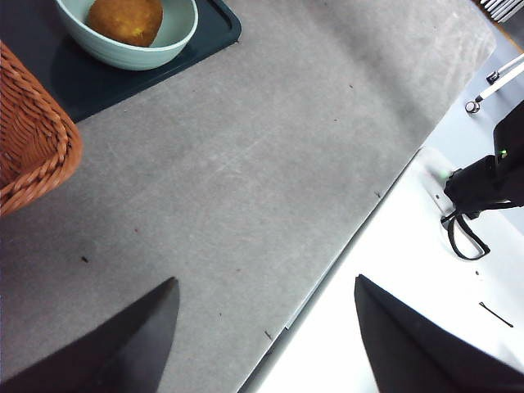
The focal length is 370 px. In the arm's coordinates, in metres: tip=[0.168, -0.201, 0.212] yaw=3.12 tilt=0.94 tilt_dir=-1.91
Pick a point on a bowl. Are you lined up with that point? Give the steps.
Bowl: at (181, 12)
Spot straight below the gripper: (169, 356)
Error right in the picture ~ -0.037 m (measured in the arm's xy plane; from this camera angle, the point appears right of the landing spot)
Error up in the picture ~ 0.297 m
Picture right, in the arm's axes = (cos(yaw), sin(yaw)) = (cos(3.12), sin(3.12)) = (-1.000, 0.022)
Picture up, in the arm's axes = (-sin(yaw), cos(yaw)) = (-0.022, -1.000)
Move = error right * picture right + error up * picture up = -0.037 * (-1.000, 0.022) + 0.297 * (-0.022, -1.000) = (0.030, -0.298) m
Target = tip + move = (0.168, -0.201) + (0.030, -0.298) = (0.198, -0.499) m
Length of the move = sqrt(0.030**2 + (-0.298)**2) = 0.300 m
Lined up (within 0.02 m)? 0.300 >= 0.02, so no
